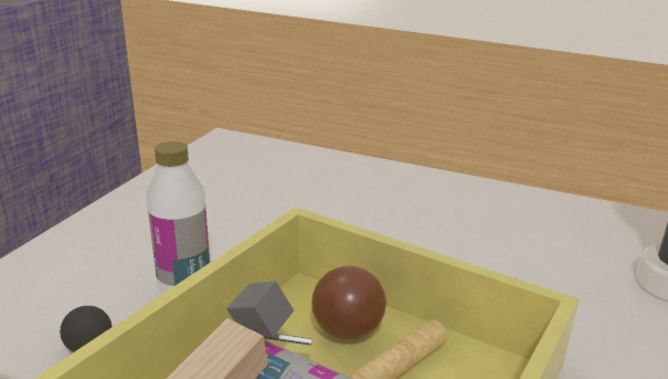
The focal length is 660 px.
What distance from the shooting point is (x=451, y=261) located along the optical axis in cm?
60.9

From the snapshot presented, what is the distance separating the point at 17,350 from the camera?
602 mm

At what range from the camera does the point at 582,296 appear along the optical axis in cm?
69.0

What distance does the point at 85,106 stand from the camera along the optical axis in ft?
3.477

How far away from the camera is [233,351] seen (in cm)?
47.9

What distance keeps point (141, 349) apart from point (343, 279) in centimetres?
17.8

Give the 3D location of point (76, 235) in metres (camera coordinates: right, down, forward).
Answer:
(-0.298, 0.054, 0.783)

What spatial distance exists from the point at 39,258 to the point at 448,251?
0.458m

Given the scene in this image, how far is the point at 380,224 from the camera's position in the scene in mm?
822

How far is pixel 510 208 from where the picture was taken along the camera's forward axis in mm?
870

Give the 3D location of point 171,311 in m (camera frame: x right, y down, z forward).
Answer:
(-0.134, 0.101, 0.551)

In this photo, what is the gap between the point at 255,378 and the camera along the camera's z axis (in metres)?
0.506

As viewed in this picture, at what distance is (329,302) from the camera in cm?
58.2

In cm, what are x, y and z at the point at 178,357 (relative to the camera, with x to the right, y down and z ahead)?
(-13.4, 14.5, 57.4)

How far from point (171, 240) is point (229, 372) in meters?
0.214

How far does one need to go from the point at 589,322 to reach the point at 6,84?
79.3 cm

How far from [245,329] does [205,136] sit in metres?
0.619
